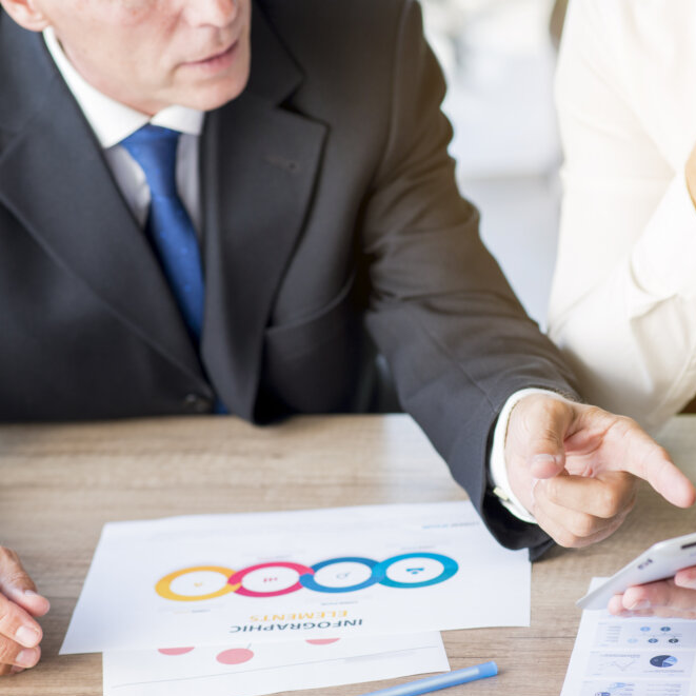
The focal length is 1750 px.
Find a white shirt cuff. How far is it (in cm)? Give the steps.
Pixel: (500, 459)
Endpoints: (505, 509), (514, 393)
Size in pixels = √((514 − 505)² + (509 − 393)²) = 116 px
True size ≈ 7.9 cm
Depth = focal length × true size ÷ size in pixels = 1750 × 7.9 ÷ 116 = 119.2 cm
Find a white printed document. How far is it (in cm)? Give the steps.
Pixel: (296, 579)
Endpoints: (83, 589), (529, 563)
Size in pixels = √((529 − 83)² + (589 − 563)²) = 447 px
True size ≈ 29.4 cm
Depth = focal length × true size ÷ size in pixels = 1750 × 29.4 ÷ 447 = 115.1 cm
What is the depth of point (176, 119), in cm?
140.4
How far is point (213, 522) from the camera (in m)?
1.23
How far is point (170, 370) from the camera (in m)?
1.45
